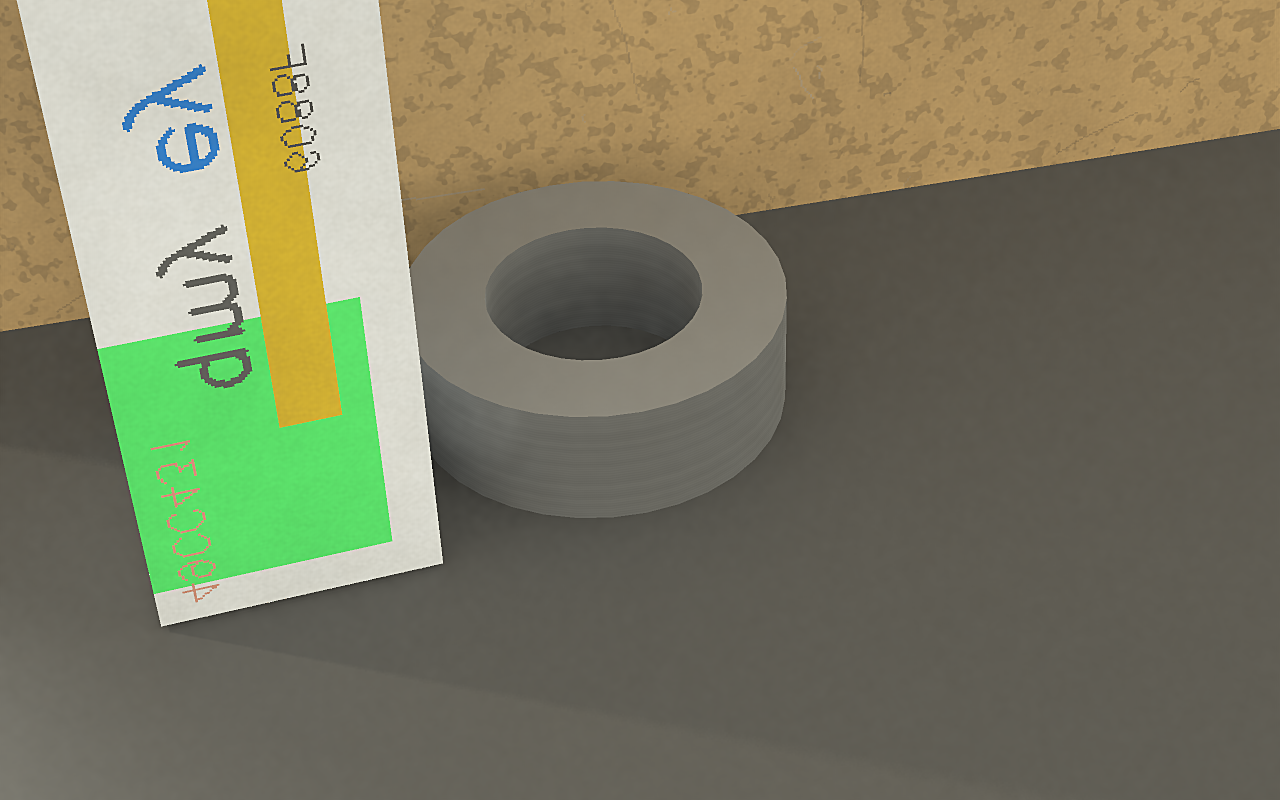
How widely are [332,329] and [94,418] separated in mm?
74

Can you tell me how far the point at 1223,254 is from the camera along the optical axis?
37.1 cm

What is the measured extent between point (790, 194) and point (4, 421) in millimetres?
132

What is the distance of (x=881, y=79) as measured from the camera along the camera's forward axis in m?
0.372

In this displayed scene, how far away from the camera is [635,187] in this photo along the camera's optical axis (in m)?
0.357

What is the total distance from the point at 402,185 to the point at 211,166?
96mm

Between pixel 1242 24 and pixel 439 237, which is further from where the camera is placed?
pixel 1242 24

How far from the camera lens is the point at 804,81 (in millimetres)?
369

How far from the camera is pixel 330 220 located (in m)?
0.279

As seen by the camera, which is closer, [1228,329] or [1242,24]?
[1228,329]

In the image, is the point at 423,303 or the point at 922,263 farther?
the point at 922,263

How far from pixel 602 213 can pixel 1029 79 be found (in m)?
0.079

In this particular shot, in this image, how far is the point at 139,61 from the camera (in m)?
0.258

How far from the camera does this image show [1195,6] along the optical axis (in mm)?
378

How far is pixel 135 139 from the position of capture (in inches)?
10.40

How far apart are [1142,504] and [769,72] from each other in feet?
0.306

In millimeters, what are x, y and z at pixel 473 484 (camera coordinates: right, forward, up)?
(-24, 332, -12)

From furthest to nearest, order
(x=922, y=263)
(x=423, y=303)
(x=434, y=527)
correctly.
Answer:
(x=922, y=263) → (x=423, y=303) → (x=434, y=527)

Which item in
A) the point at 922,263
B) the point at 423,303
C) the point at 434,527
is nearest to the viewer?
the point at 434,527

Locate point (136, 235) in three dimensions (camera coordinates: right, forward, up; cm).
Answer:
(-6.0, 27.2, 2.0)

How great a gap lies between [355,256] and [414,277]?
0.057 meters

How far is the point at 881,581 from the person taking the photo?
316mm

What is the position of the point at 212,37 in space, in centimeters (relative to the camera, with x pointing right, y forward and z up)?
(-4.8, 25.9, 4.1)
